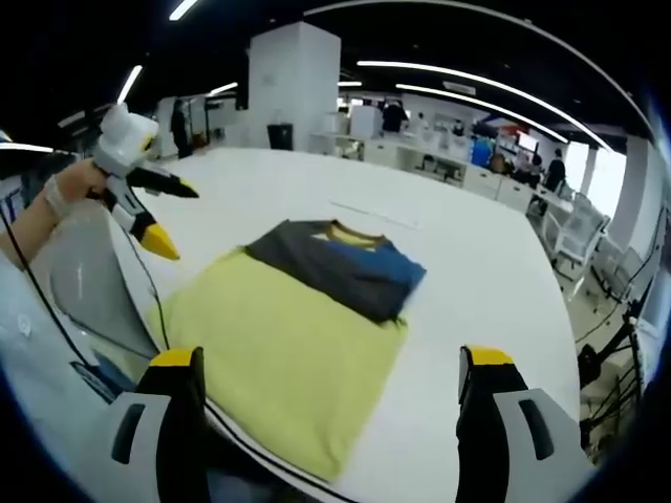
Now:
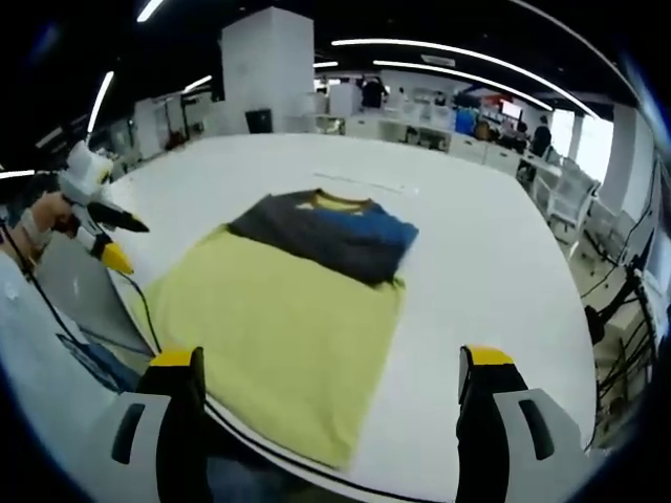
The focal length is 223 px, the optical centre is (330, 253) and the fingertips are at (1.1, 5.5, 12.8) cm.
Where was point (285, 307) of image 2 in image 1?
[295, 335]
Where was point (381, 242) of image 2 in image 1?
[389, 281]
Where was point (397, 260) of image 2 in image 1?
[403, 300]
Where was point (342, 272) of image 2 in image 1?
[350, 308]
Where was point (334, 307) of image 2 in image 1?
[341, 340]
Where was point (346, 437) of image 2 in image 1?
[339, 454]
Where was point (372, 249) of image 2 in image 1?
[381, 287]
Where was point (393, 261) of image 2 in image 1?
[399, 300]
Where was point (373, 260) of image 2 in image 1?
[381, 298]
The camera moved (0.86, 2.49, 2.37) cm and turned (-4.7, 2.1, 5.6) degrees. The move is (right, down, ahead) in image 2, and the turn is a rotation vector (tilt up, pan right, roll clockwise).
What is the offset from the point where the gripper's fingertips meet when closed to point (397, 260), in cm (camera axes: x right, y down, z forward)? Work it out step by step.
In image 1: (403, 300)
Lens distortion: too large to triangulate
Estimated depth ≈ 31.2 cm
Right of the camera ≈ 9.7 cm
Down from the camera ≈ 1.1 cm
Offset = (right, down, depth) − fingertips = (9.7, 1.1, 31.2) − (1.1, 5.5, 12.8) = (8.6, -4.4, 18.4) cm
Between the fingers? no
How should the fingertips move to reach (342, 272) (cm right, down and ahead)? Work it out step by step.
In image 1: (350, 308)
Lens distortion: too large to triangulate
Estimated depth ≈ 31.4 cm
Right of the camera ≈ 1.6 cm
Down from the camera ≈ 2.8 cm
Offset = (right, down, depth) − fingertips = (1.6, 2.8, 31.4) − (1.1, 5.5, 12.8) = (0.5, -2.7, 18.6) cm
Between the fingers? no
